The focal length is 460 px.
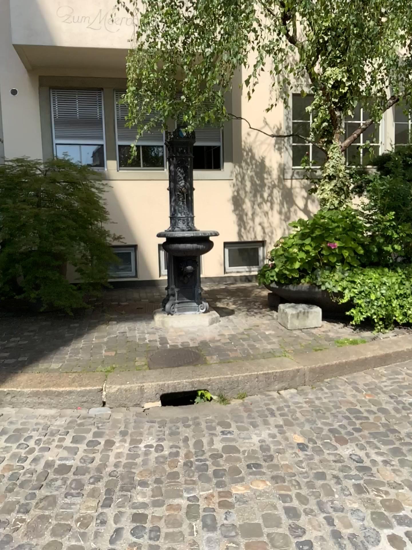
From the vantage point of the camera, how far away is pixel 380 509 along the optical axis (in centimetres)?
209

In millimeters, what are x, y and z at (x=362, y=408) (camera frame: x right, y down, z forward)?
(1080, 933, 3182)

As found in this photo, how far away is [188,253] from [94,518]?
2932 mm

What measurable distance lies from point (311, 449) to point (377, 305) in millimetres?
2342

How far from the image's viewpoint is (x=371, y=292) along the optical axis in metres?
4.61

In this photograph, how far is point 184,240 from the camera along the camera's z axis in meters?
4.61

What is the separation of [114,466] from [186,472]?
1.33 feet

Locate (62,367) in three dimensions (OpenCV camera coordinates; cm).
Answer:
(-124, 80, 393)

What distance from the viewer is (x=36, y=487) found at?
2.29m

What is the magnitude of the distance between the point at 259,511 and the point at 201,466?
487 millimetres

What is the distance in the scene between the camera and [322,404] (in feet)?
10.9

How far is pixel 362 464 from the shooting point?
246 cm

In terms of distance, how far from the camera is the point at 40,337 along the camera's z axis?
4.61 metres

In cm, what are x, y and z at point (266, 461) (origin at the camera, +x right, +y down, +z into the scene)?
(32, 103, 251)

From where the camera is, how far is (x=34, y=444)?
9.00 ft

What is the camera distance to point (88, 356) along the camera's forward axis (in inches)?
164
